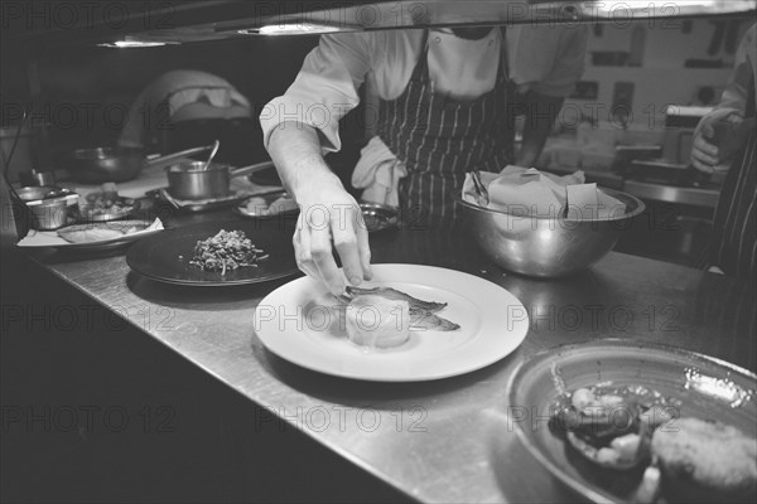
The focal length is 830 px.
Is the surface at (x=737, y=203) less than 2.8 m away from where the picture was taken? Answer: yes
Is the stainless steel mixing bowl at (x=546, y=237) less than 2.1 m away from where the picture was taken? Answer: yes
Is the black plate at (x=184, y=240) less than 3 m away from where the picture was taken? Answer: yes
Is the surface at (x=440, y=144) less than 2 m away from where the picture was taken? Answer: yes
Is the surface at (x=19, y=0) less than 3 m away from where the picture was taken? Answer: yes
